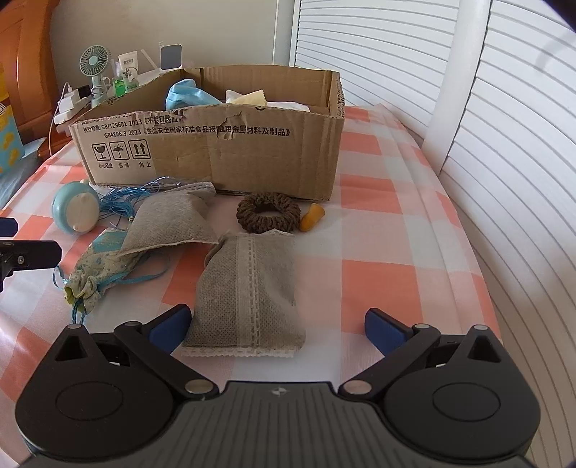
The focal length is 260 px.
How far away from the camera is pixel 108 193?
22.8cm

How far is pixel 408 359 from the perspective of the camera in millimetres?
66

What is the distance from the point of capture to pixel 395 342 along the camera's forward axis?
0.099 metres

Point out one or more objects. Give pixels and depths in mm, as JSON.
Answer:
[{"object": "patterned drawstring pouch", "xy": [100, 266], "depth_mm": 146}, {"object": "cardboard box", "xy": [215, 151], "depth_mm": 195}, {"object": "brown scrunchie", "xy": [268, 212], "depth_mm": 208}, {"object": "grey sachet", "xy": [248, 295], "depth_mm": 141}, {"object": "checked tablecloth", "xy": [378, 223], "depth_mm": 210}]

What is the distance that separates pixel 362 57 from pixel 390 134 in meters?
0.290

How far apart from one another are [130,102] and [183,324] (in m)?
0.296

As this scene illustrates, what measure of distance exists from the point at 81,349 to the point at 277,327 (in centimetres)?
9.4

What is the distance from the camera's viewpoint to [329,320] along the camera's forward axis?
0.499 feet

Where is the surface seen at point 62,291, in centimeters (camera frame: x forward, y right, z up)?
(15.3, -16.5, -3.4)

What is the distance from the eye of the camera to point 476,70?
20.8cm

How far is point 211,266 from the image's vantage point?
151 millimetres

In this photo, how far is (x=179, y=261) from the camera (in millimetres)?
179

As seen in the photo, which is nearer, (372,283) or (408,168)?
(372,283)

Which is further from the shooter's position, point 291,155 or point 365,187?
point 365,187

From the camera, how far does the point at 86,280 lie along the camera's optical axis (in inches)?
5.50

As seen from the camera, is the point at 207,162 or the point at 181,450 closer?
the point at 181,450

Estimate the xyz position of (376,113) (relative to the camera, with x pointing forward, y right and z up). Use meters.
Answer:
(0.400, 0.167, 0.229)

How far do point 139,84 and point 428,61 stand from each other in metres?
0.796
